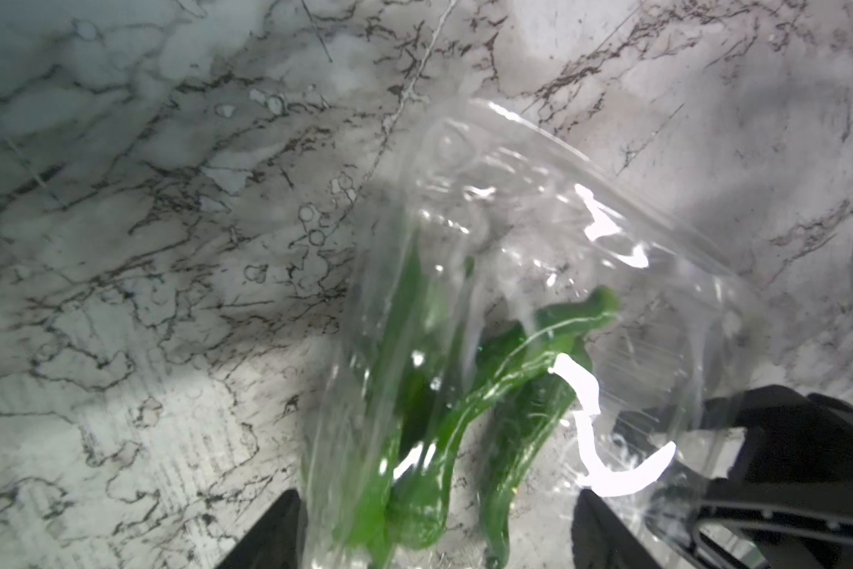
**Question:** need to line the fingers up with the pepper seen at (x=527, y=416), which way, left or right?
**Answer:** Right.

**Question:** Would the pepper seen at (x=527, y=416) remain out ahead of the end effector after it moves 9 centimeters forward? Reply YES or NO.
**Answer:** NO

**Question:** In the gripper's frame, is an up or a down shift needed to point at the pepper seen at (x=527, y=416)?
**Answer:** Down.

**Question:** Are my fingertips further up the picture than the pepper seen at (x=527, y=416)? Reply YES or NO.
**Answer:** NO.

